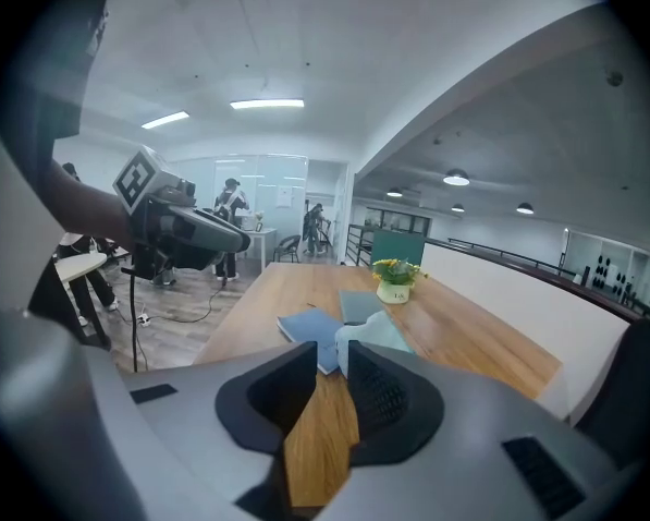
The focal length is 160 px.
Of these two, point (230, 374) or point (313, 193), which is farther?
point (313, 193)

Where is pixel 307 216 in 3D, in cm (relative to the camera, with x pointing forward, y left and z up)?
(359.5, 39.2, 98.5)

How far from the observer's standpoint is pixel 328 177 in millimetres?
3608

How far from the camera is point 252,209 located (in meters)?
3.462

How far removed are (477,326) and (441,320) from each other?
14.1 centimetres

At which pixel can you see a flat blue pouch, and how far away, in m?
[308,326], 0.422 m

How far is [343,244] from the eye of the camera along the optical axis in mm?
3623

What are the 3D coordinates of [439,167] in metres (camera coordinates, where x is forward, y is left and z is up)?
(3.457, -3.012, 2.488)

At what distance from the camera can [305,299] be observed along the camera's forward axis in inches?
23.48

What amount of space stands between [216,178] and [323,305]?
4276 millimetres

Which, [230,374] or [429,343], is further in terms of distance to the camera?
[429,343]

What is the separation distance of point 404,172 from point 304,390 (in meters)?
5.489

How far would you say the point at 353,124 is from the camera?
288.6cm

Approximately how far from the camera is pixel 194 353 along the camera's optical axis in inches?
46.01

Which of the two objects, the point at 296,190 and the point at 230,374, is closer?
the point at 230,374

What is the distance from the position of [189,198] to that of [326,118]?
394.0 centimetres

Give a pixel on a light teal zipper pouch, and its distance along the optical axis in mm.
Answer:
(377, 331), 318 mm

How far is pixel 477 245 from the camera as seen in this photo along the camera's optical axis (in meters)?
4.387

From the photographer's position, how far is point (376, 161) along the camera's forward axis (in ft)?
8.239
